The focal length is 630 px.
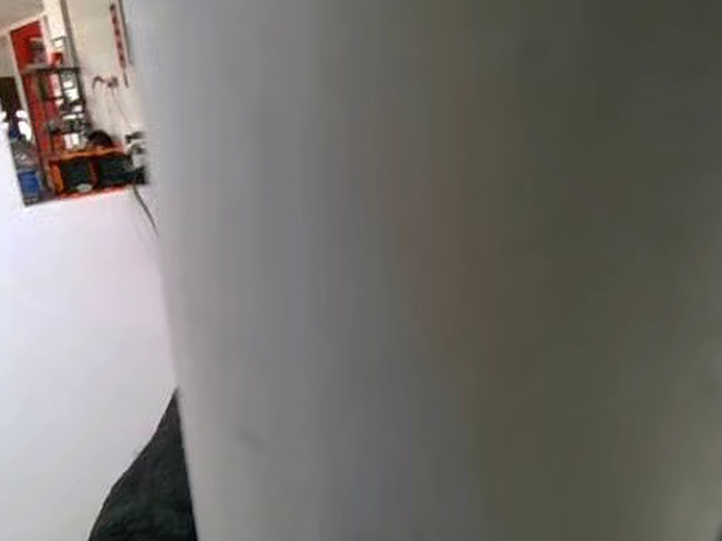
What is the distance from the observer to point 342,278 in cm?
5.5

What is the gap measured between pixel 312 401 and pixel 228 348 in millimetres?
10

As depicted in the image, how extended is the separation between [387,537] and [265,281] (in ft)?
0.091

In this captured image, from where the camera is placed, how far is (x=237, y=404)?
62 mm

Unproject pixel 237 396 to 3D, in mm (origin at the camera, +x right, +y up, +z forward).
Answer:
(-12, -13, 62)

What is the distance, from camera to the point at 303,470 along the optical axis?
0.198 ft

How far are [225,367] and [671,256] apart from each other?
4.2 cm

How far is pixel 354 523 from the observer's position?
0.061m

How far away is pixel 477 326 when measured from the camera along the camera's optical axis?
0.054 meters

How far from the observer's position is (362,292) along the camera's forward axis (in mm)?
55

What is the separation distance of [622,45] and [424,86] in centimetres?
1.5

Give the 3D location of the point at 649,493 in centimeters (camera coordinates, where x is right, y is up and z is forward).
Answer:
(2.7, -2.1, 6.0)

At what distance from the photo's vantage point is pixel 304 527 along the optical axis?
62mm

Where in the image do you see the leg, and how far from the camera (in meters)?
(468, 314), 0.054 meters

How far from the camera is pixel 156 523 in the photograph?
0.221ft
